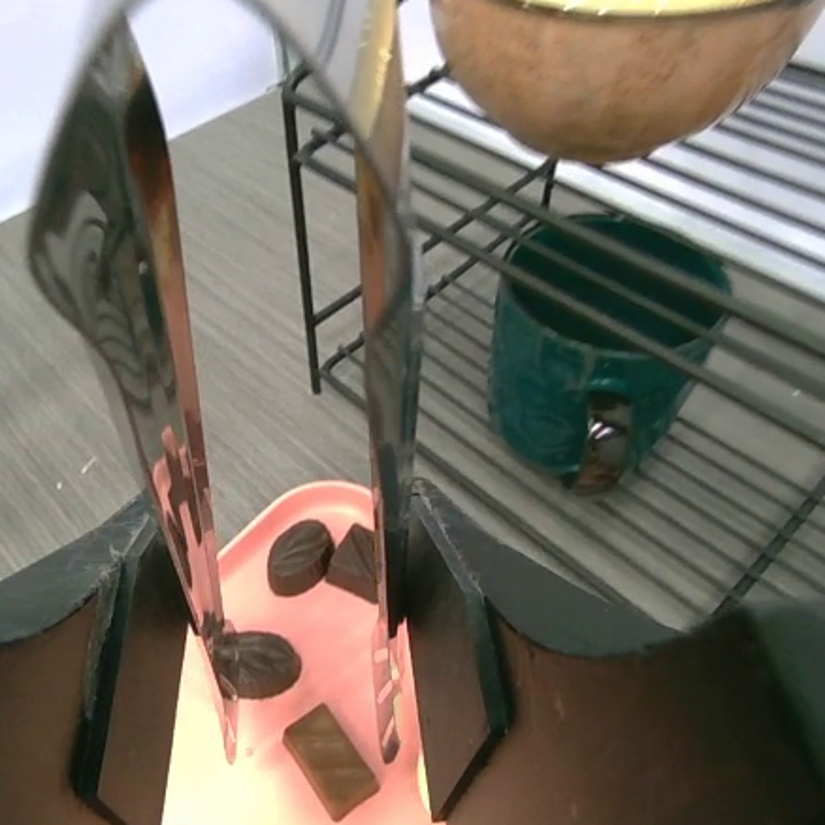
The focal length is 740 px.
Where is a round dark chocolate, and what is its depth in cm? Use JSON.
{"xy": [260, 662], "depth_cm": 28.6}
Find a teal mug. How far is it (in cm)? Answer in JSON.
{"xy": [582, 404], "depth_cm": 28.7}
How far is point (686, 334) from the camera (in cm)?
28.1
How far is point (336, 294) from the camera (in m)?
0.449
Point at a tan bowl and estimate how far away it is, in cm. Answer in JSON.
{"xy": [603, 59], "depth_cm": 21.1}
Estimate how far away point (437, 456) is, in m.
0.357
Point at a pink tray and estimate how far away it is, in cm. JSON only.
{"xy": [253, 808], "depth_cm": 26.6}
